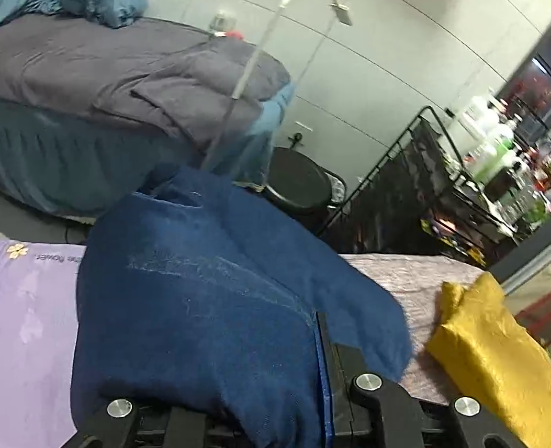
### I'm trying to tell which is farther from the camera, the folded mustard-yellow cloth near (x=499, y=356) or the black shelf rack near (x=442, y=189). Tell me briefly.
The black shelf rack is further.

### Give me the range from the camera to the grey-and-teal bed near (x=97, y=94). (in m) Tell me briefly.
0.683m.

### i need the depth for the pinkish-grey cover near (x=416, y=283)
(in m) Tell me briefly.
It's roughly 0.637m from the lens.

### Along the viewing direction, how far away is point (x=93, y=120)? (in m) Tell me briefly.
About 0.698m from the camera.

